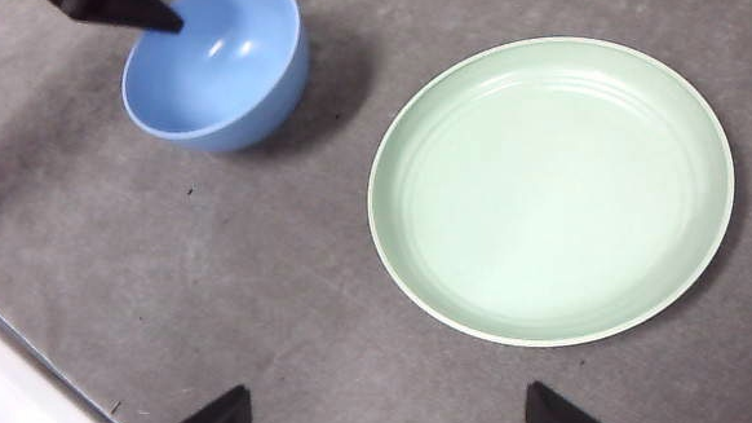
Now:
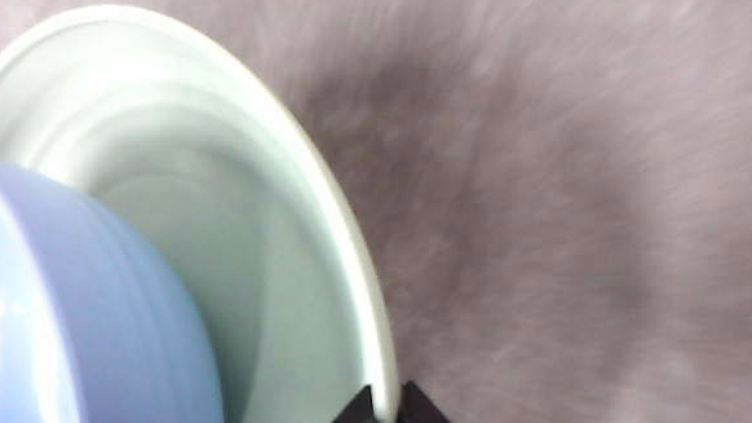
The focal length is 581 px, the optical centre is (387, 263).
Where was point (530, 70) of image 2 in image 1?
[560, 20]
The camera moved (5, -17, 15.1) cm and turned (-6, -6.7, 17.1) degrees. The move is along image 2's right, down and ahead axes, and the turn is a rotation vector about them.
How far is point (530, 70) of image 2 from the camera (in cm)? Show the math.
Match in image 1: (560, 20)
Lens distortion: small
With the camera's turn undone = (560, 20) rotated by (6, 6.7, -17.1) degrees = (550, -121)
Shift in y = -121 - 70 = -191 px
Pixels from centre = -121 - 263 = -384 px
Depth = (focal length * move down - pixels from centre * move ahead) / shift = (581 * (-17) - (-384) * 15.1) / (-191) = (-9877 - (-5798.4)) / (-191) = -4078.6 / (-191) = 21.4 cm
